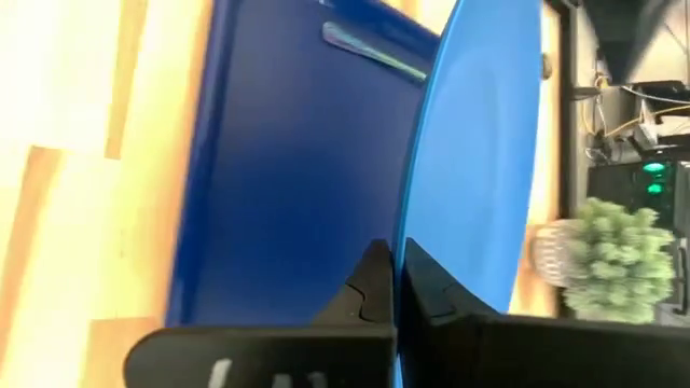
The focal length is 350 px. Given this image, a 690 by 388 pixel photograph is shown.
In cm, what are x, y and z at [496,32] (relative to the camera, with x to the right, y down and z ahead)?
(6.2, -6.9, 14.5)

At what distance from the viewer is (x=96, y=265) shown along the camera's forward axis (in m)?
0.199

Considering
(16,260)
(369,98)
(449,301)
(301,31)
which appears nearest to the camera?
(449,301)

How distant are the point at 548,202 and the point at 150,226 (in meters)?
0.529

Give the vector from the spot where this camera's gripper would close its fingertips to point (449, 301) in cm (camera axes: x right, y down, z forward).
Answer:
(0.8, 0.1, -4.4)

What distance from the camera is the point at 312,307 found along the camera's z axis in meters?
0.281

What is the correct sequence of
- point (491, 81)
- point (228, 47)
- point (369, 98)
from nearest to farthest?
1. point (491, 81)
2. point (228, 47)
3. point (369, 98)

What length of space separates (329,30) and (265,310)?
0.771ft

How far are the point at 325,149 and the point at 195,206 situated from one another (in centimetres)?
11.5

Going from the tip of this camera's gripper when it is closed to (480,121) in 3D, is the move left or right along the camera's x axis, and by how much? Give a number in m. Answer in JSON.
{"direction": "right", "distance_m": 0.048}

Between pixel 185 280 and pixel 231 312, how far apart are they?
1.67 inches

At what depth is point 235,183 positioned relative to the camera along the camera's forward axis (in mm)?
248

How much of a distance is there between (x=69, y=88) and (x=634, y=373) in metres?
0.257

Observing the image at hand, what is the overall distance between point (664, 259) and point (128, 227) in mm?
543

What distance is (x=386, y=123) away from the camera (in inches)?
13.14

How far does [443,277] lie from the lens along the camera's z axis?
0.077 metres

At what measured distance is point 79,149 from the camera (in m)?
0.195

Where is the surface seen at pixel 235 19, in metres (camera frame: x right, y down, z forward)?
(-0.081, -0.125, 0.245)

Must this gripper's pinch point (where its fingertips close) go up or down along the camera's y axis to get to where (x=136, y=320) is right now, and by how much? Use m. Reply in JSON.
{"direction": "down", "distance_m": 0.057}

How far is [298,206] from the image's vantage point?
0.276 metres

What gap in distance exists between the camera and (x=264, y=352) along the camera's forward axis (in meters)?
0.034

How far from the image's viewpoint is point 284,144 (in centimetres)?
27.1

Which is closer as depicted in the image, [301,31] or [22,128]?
[22,128]

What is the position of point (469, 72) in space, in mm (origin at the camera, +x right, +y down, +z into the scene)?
(48, -50, 139)

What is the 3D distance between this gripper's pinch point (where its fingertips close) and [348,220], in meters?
0.196

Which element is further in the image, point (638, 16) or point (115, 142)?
point (638, 16)

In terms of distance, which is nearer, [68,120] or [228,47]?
[68,120]
